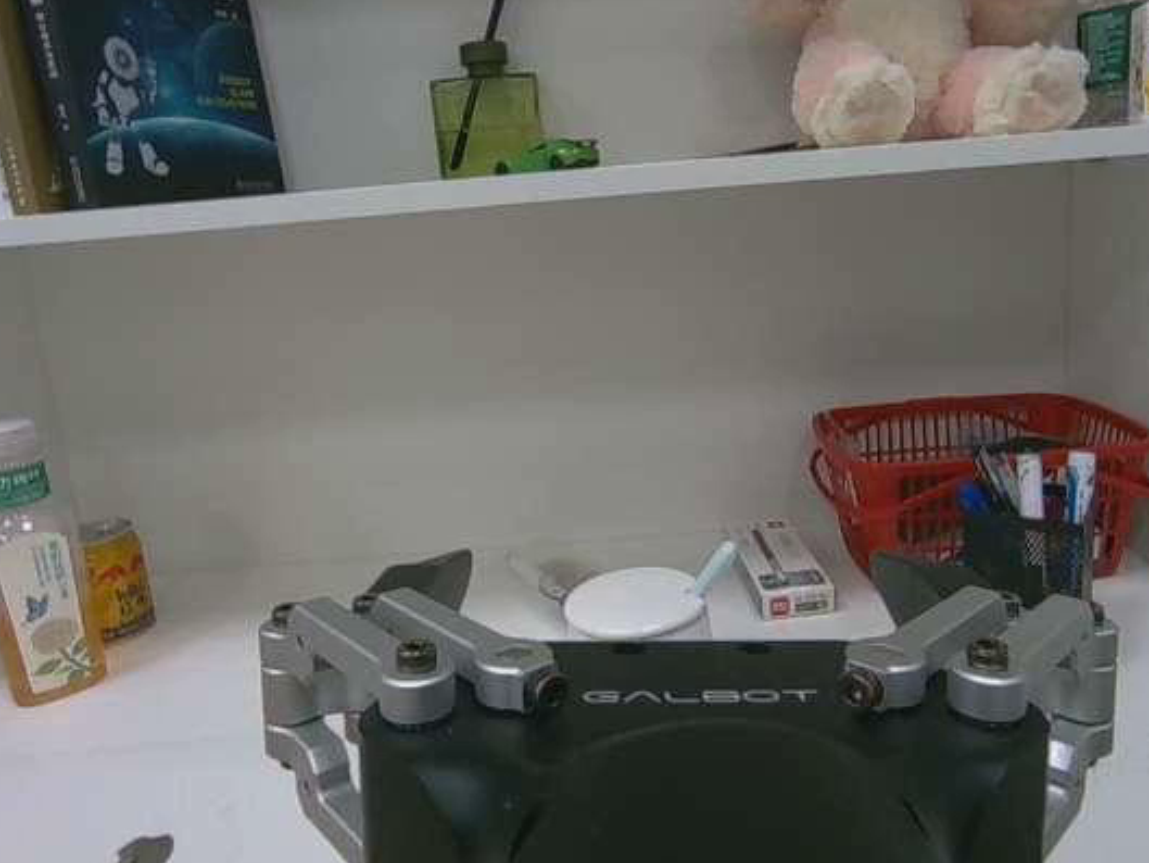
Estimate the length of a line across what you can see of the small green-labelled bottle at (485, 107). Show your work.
Actual span ≈ 8.8 cm
Edges: (433, 113), (536, 103)
Apparent span = sqrt((536 - 433)^2 + (113 - 103)^2) = 103 px
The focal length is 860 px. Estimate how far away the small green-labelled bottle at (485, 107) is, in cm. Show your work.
Distance = focal length * actual span / apparent span = 860 * 8.8 / 103 = 73.5 cm
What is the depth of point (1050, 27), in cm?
64.1
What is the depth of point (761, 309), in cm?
79.2
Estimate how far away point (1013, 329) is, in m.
0.80
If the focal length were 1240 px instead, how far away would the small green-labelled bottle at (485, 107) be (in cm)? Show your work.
Distance = focal length * actual span / apparent span = 1240 * 8.8 / 103 = 105.9 cm
